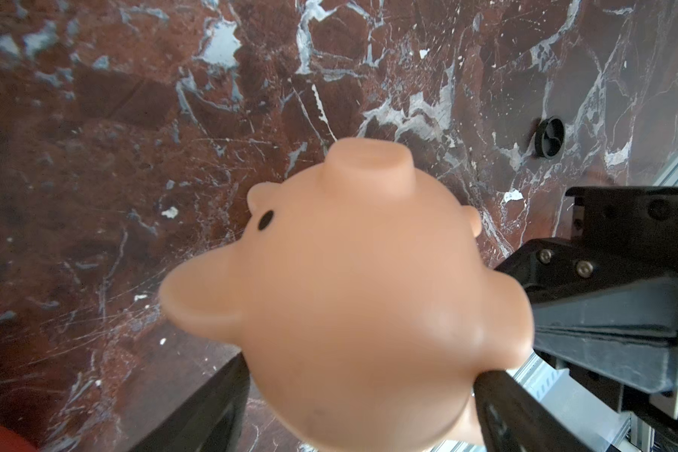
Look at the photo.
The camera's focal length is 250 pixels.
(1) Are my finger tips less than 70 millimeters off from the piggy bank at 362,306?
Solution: Yes.
